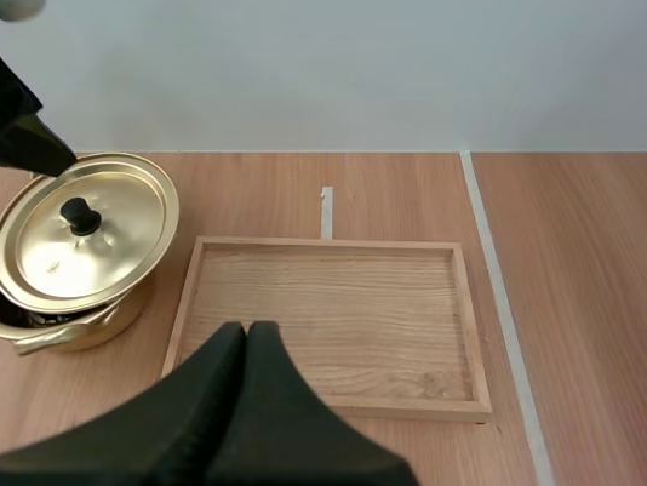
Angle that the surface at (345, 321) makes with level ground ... 0°
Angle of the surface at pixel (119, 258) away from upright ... 86°
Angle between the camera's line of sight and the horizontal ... 54°
